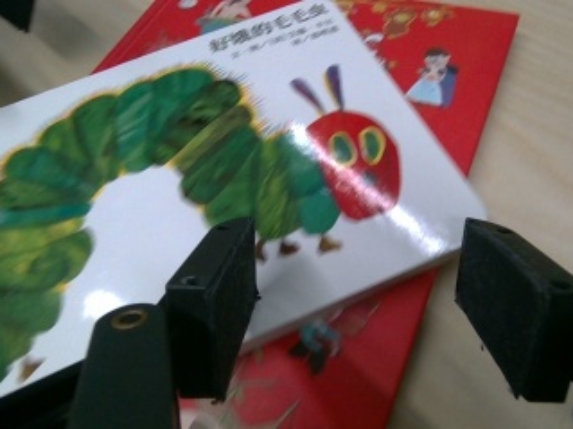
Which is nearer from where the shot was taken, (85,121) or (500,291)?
(500,291)

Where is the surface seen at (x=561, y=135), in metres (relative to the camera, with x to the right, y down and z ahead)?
(0.103, -0.030, 0.138)

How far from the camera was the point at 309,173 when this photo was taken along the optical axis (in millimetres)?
122

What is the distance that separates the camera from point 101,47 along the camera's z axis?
0.219 m

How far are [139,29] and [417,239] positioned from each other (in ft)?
0.580

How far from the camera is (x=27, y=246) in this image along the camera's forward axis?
0.122 metres

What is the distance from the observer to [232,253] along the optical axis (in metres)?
0.078

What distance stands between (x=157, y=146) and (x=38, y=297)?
5.9 cm

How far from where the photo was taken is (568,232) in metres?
0.122

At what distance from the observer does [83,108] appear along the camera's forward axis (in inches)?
6.31

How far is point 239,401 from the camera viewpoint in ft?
0.364

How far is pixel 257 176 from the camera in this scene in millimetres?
123

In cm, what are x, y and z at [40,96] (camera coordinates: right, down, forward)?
(-10.2, -4.9, 17.0)

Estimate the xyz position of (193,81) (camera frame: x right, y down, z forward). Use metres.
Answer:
(-0.037, -0.053, 0.159)

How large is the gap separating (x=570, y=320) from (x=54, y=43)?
27.0cm

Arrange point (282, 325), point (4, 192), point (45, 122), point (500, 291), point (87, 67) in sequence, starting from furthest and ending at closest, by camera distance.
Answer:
point (87, 67), point (45, 122), point (4, 192), point (282, 325), point (500, 291)

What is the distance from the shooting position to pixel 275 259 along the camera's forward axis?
0.376ft

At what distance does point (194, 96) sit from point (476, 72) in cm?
10.9

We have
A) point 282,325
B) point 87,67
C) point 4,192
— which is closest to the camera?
point 282,325

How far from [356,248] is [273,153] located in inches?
1.62

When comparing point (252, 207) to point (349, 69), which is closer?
point (252, 207)

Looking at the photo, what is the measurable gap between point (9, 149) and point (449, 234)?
15.8 cm

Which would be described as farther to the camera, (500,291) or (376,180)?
(376,180)
